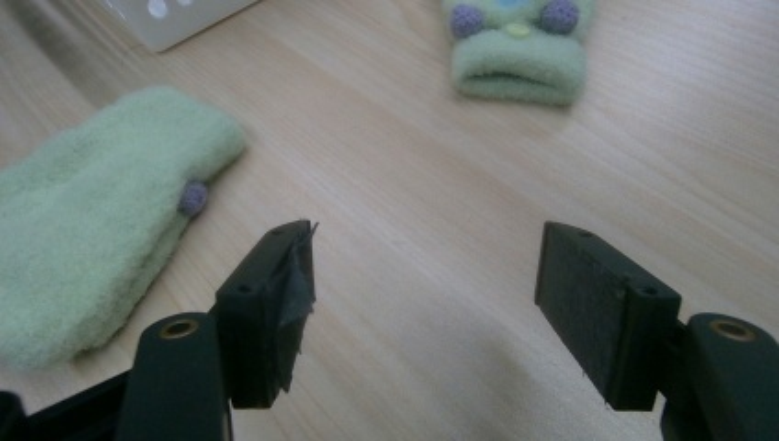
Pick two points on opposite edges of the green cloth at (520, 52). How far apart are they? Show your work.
True span ≈ 5.7 cm
Endpoints: (452, 52), (583, 52)
Span in the image = 583 - 452 = 131 px
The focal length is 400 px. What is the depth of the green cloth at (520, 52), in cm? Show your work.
Depth = focal length * true span / span in the image = 400 * 5.7 / 131 = 17.4 cm
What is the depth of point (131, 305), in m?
0.136
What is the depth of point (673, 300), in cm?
6.5
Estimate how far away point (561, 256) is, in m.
0.089
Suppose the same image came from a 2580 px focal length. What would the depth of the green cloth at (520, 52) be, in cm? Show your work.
Depth = focal length * true span / span in the image = 2580 * 5.7 / 131 = 112.3 cm
